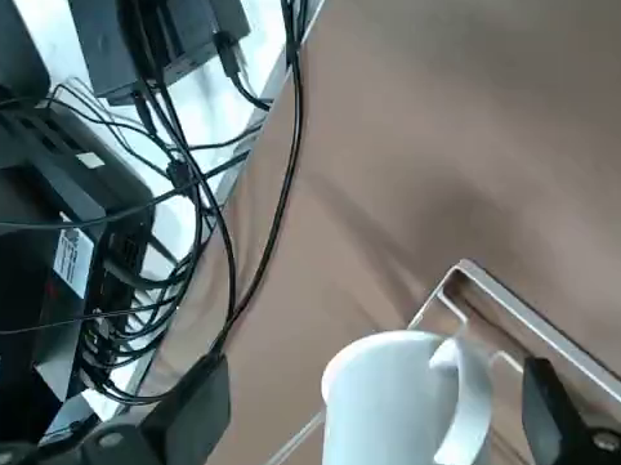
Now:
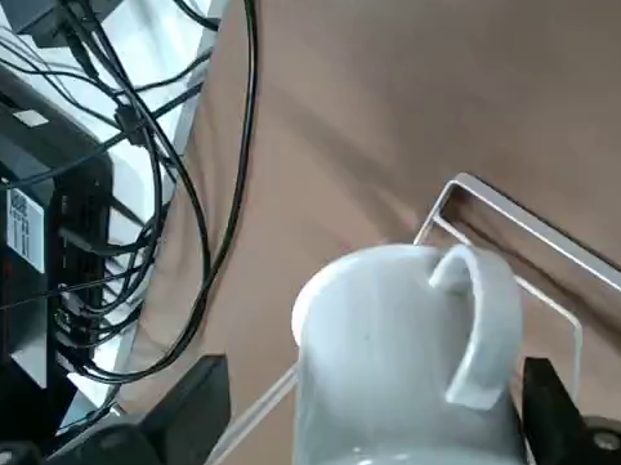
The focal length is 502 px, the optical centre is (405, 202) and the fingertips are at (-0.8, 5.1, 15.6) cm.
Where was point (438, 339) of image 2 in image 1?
[432, 411]
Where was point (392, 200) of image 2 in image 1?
[404, 273]
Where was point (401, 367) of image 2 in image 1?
[404, 432]
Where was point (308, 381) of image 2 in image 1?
[334, 436]
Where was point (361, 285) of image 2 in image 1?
[377, 365]
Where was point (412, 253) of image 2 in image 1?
[417, 339]
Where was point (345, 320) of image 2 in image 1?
[367, 392]
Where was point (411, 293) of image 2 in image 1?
[418, 376]
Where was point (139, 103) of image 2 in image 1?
[191, 161]
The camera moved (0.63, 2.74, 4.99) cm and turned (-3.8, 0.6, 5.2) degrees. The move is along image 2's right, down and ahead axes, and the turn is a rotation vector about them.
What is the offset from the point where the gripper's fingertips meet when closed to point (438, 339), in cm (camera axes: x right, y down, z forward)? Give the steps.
Match in image 1: (432, 411)
Lens distortion: small, but there's too little parallax to triangulate reliably
Depth by eye ≈ 14.2 cm
Right of the camera = (x - centre x) * depth / focal length = (438 - 405) * 14.2 / 502 = 0.9 cm
Down from the camera = (y - centre y) * depth / focal length = (339 - 202) * 14.2 / 502 = 3.9 cm
Offset = (right, down, depth) - fingertips = (0.9, 3.9, 14.2) - (-0.8, 5.1, 15.6) = (1.7, -1.2, -1.4) cm
Between the fingers? maybe
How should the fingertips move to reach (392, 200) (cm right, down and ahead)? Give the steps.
Match in image 1: (404, 273)
Lens distortion: small
Corrected for the turn = (404, 273) rotated by (3.8, -0.6, -5.2) degrees = (404, 239)
Parallax in y = 239 - 200 = 39 px
Pixels from centre = 239 - 202 = 37 px
Depth = (focal length * move down - pixels from centre * move ahead) / parallax = (502 * 2.74 - 37 * 4.99) / 39 = (1375.48 - 184.63) / 39 = 1190.85 / 39 = 30.5 cm
Right of the camera = (x - centre x) * depth / focal length = (392 - 405) * 30.5 / 502 = -0.8 cm
Down from the camera = (y - centre y) * depth / focal length = (200 - 202) * 30.5 / 502 = -0.1 cm
Offset = (right, down, depth) - fingertips = (-0.8, -0.1, 30.5) - (-0.8, 5.1, 15.6) = (0.0, -5.2, 14.9) cm
Between the fingers? no
